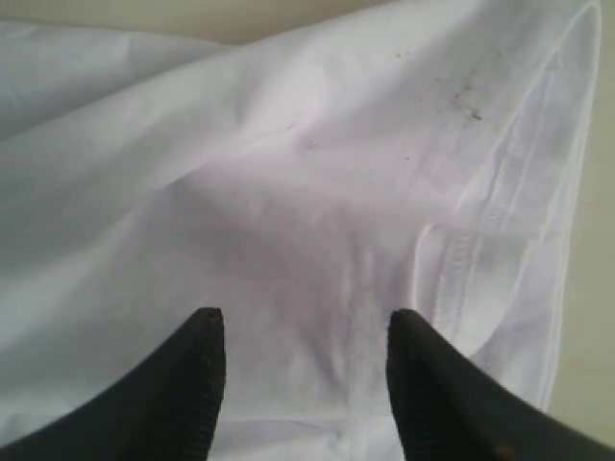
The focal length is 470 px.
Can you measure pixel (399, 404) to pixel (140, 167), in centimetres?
12.5cm
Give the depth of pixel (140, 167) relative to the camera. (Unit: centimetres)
17.9cm
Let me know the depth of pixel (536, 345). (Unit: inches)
6.7in
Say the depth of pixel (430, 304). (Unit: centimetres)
17.3cm
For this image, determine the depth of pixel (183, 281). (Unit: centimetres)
18.4cm
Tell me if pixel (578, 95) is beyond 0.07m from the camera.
Yes
